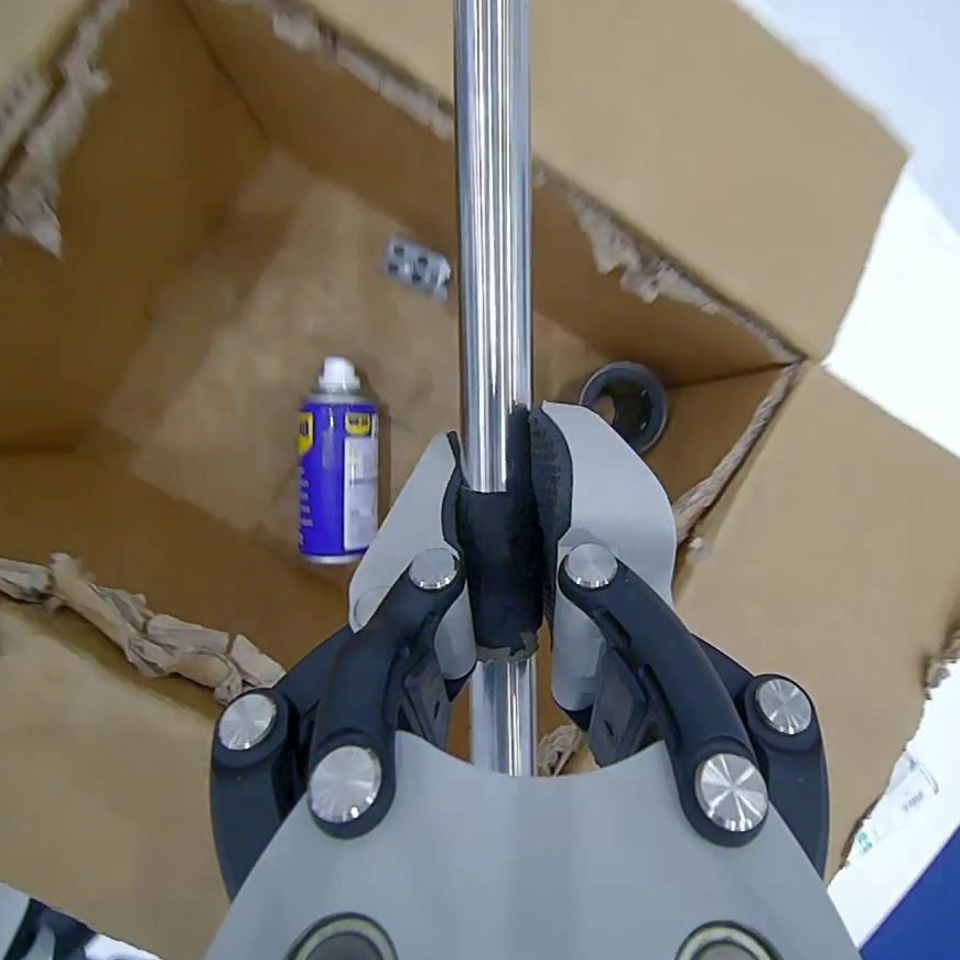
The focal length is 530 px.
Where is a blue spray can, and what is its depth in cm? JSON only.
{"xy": [335, 477], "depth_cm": 29.8}
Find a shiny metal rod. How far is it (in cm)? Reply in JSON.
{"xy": [491, 193], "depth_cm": 10.6}
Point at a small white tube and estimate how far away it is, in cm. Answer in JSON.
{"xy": [898, 798], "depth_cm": 36.8}
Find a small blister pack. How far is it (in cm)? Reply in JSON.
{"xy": [418, 267], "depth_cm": 32.9}
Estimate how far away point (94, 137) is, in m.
0.209
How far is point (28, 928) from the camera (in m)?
0.295
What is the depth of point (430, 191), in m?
0.269
